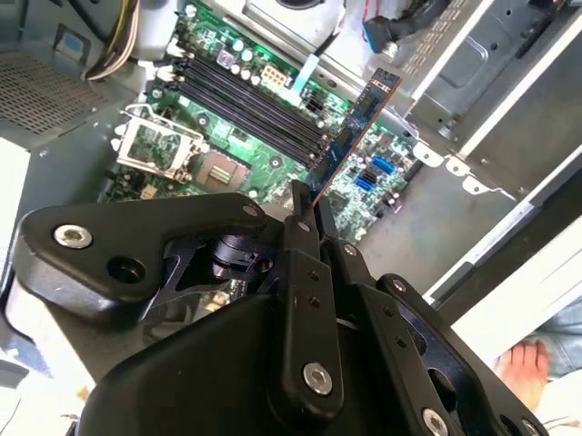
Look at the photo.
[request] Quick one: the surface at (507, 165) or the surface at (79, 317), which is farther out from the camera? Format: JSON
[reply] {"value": "surface at (507, 165)"}
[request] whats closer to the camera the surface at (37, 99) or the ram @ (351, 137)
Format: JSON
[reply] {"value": "ram @ (351, 137)"}
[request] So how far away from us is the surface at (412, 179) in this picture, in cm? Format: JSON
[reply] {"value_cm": 34.5}
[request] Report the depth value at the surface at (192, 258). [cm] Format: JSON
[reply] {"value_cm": 10.4}
